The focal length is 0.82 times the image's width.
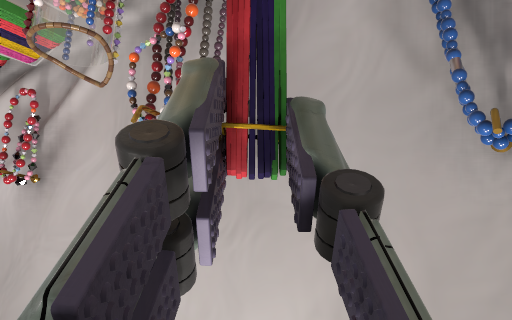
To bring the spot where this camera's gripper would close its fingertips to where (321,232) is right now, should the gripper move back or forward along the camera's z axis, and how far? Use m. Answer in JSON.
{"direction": "back", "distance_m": 0.030}

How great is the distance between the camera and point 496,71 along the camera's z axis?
9.30 inches

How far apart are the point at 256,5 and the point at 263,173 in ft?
0.188

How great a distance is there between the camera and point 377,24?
0.287 metres

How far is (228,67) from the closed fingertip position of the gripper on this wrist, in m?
0.029

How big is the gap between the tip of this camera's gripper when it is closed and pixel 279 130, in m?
0.011

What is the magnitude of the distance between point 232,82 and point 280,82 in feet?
0.052

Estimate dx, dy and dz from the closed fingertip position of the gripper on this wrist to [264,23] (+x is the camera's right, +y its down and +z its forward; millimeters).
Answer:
(3, -42, 10)

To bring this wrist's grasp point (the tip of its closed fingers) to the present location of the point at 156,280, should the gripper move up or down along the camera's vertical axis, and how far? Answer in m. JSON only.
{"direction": "down", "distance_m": 0.030}

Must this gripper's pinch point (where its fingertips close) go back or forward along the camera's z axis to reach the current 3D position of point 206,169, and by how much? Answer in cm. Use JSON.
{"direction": "back", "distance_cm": 3.1}

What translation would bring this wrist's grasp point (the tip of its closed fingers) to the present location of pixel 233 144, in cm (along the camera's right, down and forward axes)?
(-0.7, -0.1, 0.5)

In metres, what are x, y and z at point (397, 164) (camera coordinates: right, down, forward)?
(0.086, 0.003, 0.256)

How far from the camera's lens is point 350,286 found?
0.085 m

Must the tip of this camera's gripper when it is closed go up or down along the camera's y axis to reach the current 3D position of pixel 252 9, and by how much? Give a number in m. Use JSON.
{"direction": "up", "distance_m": 0.047}

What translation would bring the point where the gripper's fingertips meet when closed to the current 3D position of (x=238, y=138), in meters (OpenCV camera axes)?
(-0.005, -0.003, 0.006)

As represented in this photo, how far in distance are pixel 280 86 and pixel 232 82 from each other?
0.016m

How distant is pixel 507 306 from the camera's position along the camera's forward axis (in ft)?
0.680

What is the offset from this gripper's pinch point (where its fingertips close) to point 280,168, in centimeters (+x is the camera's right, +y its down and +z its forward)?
(0.8, 0.7, 0.5)

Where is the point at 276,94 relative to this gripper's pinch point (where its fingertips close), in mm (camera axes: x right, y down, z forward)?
(7, -17, 7)

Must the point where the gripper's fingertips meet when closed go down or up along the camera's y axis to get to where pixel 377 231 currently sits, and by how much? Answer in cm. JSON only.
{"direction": "down", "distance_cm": 2.0}
